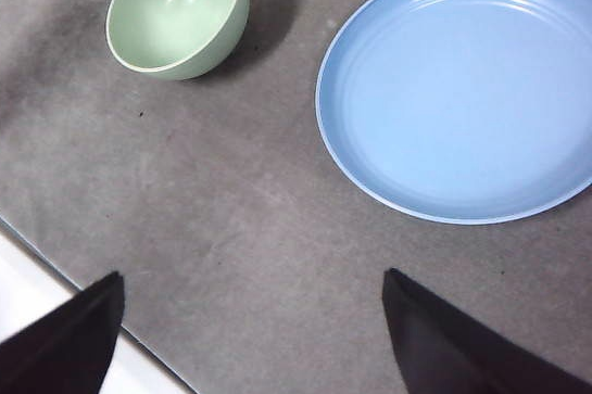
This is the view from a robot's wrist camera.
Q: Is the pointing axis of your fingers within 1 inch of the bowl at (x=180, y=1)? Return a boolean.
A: false
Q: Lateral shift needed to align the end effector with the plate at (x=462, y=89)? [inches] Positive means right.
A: 5.9
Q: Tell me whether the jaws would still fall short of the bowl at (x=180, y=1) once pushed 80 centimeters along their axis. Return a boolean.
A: false
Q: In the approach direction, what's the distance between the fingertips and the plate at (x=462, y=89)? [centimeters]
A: 24.5
